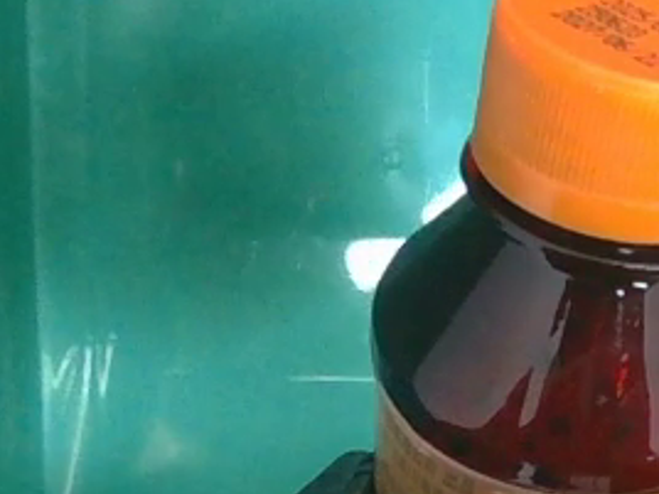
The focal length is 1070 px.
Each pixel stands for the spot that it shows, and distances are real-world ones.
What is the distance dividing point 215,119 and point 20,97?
0.117ft

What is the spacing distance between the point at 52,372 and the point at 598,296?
16.8cm

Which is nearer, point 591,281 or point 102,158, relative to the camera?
point 591,281

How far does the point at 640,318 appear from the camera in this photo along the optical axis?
96 mm

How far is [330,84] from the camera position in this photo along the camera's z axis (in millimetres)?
227

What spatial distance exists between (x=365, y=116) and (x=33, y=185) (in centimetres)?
6.7

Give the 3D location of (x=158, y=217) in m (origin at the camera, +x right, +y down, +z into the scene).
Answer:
(-0.034, -0.006, 0.233)

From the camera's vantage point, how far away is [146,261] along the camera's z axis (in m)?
0.235

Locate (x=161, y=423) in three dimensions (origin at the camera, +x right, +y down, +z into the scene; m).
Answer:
(-0.036, 0.040, 0.247)

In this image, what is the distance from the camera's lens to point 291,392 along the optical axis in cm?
24.7

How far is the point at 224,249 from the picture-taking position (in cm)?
23.6

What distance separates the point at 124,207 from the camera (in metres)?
0.231

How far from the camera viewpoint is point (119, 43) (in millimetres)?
222

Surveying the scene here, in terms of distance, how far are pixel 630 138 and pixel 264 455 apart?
180 millimetres

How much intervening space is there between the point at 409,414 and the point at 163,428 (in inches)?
5.77

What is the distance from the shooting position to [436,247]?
0.108 m

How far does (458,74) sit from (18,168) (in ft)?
0.289

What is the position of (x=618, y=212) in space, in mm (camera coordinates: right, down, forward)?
(25, -3, 90)

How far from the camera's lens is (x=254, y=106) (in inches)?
8.95

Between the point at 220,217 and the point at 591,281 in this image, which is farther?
the point at 220,217

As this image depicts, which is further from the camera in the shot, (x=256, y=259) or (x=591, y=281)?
(x=256, y=259)
